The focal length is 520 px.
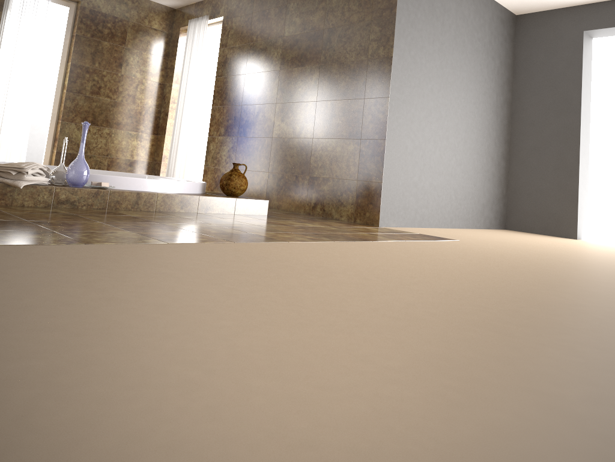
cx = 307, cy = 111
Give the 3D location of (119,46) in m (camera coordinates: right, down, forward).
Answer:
(-2.42, -0.83, 6.69)

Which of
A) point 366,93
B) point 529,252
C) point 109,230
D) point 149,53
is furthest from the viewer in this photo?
point 149,53

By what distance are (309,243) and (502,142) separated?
12.8 feet

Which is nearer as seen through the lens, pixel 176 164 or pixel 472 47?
pixel 472 47

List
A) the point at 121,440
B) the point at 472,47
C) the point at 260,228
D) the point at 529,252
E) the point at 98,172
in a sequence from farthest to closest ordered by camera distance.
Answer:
the point at 472,47
the point at 98,172
the point at 529,252
the point at 260,228
the point at 121,440

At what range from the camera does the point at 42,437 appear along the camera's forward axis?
57 cm

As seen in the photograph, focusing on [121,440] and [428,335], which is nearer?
[121,440]

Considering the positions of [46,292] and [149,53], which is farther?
[149,53]

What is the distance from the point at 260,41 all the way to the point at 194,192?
2.26 meters

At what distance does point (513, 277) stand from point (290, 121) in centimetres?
326

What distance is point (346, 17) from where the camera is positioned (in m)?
4.87

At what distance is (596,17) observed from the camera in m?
5.52

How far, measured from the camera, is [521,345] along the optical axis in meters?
1.13

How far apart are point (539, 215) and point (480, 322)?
4.80 metres

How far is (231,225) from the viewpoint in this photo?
310 centimetres

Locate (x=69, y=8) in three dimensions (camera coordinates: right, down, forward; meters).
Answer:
(-2.91, -1.26, 6.36)

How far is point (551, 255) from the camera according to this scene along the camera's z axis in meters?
3.26

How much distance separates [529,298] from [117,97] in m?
5.93

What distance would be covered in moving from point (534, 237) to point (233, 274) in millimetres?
4222

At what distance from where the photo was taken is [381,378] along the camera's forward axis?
85 centimetres

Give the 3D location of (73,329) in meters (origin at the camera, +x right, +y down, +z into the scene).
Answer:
(-0.42, 0.39, 0.93)

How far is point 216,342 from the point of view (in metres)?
0.94

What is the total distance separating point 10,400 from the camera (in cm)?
64
